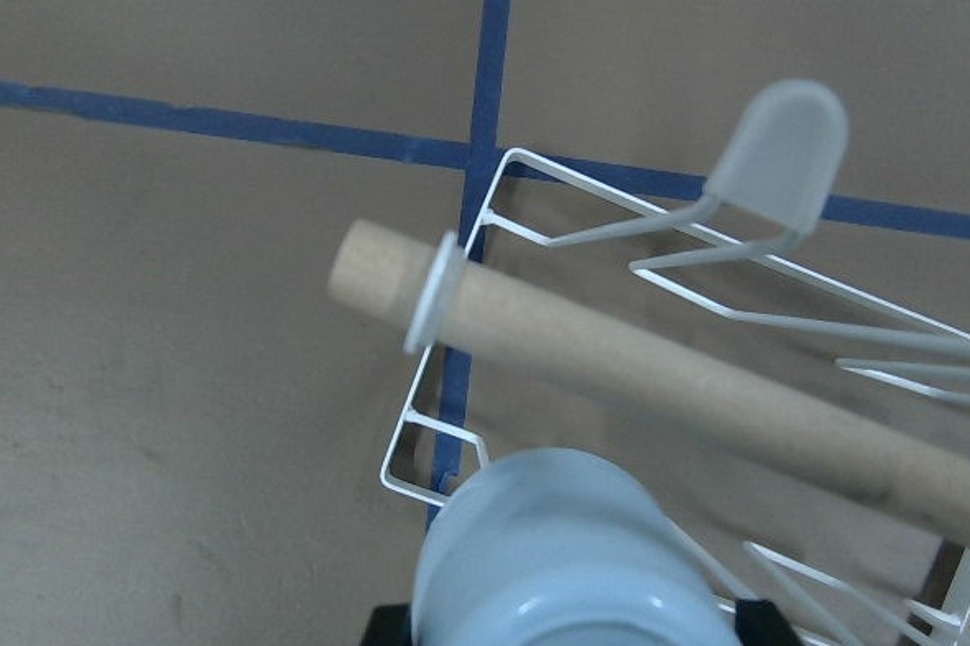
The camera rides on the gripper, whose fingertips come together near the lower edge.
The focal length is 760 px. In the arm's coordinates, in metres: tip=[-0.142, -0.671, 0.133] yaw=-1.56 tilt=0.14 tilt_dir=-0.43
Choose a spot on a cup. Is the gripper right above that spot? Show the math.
Cup: pixel (569, 600)
Going straight down, the gripper lands at: (572, 644)
Error right in the image ~ -0.004 m
Error up in the image ~ 0.017 m
Image right, in the arm's axes = (cos(yaw), sin(yaw)) = (cos(-1.56), sin(-1.56)) = (0.011, -1.000)
Image up, in the arm's axes = (-sin(yaw), cos(yaw)) = (1.000, 0.011)
Move = error right * image right + error up * image up = -0.004 * (0.011, -1.000) + 0.017 * (1.000, 0.011) = (0.017, 0.004) m
Goal = tip + move = (-0.142, -0.671) + (0.017, 0.004) = (-0.125, -0.667) m
Length of the move = sqrt(0.017**2 + 0.004**2) = 0.017 m
Lined up (within 0.02 m)? 0.017 < 0.02, so yes
